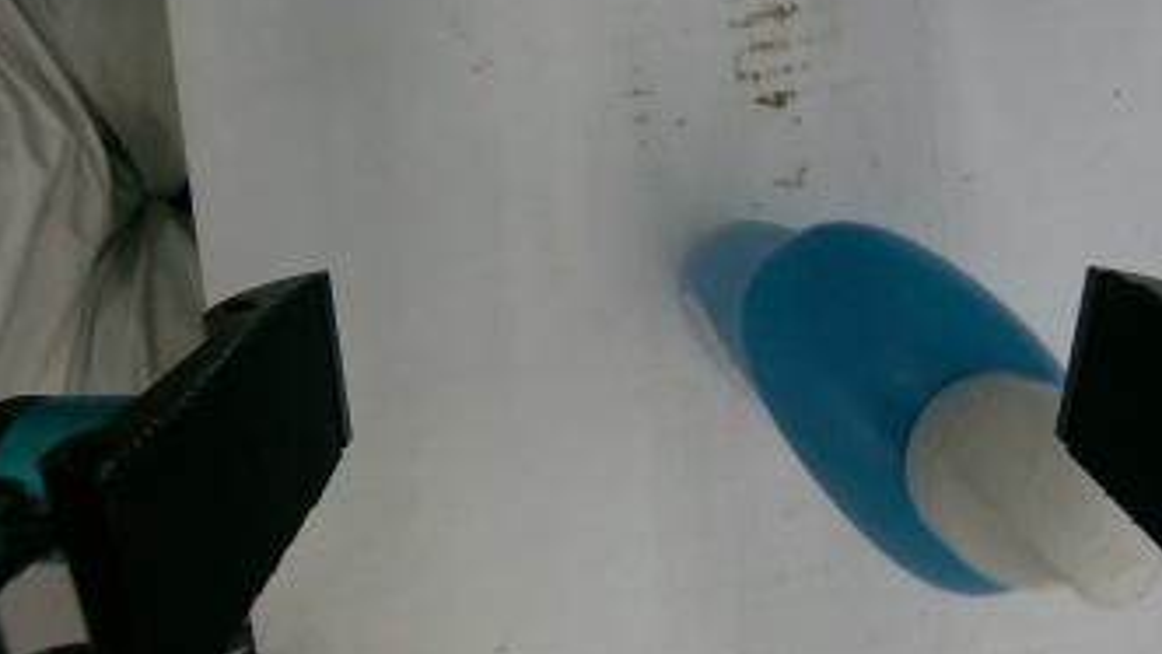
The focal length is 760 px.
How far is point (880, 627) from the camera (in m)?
0.315
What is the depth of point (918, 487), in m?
0.134
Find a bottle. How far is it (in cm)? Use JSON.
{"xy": [904, 379], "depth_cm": 14.0}
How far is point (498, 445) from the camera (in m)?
0.310
